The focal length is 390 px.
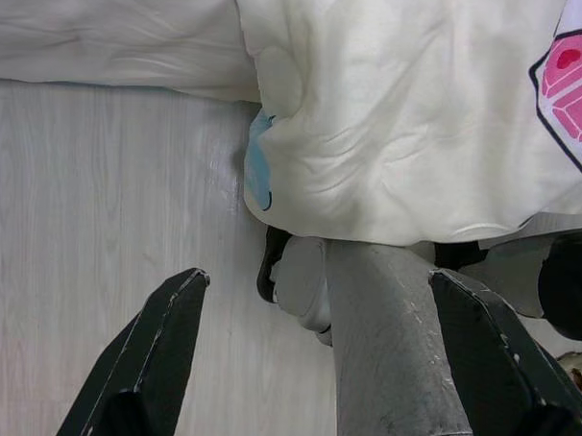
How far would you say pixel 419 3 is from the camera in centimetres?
17.1

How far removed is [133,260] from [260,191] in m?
0.48

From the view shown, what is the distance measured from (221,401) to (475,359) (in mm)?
752

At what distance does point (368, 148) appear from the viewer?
0.702ft

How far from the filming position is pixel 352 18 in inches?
6.69

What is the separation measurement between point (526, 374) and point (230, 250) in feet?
2.04

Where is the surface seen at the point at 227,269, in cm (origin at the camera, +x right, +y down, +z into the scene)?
(-11.1, 9.0, 68.2)

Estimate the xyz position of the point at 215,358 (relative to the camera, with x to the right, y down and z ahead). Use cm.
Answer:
(-13.9, 26.0, 71.8)

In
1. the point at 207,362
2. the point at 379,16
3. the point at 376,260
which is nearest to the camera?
the point at 379,16

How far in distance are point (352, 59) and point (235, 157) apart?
475 mm

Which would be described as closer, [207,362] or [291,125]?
[291,125]

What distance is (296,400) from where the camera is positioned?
75.8 centimetres

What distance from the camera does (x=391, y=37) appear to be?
6.92 inches

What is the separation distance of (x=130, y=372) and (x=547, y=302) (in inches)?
16.58

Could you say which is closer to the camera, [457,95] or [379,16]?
[379,16]

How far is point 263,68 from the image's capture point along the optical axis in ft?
0.71

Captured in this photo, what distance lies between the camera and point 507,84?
0.20m

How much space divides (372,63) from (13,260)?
2.254ft

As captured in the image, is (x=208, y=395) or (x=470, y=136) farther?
(x=208, y=395)

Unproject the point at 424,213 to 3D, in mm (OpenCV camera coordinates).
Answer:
(91, -3, 261)

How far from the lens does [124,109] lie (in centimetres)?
60.6

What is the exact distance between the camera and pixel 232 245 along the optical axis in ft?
2.21

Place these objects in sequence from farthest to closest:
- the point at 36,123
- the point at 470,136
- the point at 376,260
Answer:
the point at 36,123, the point at 376,260, the point at 470,136
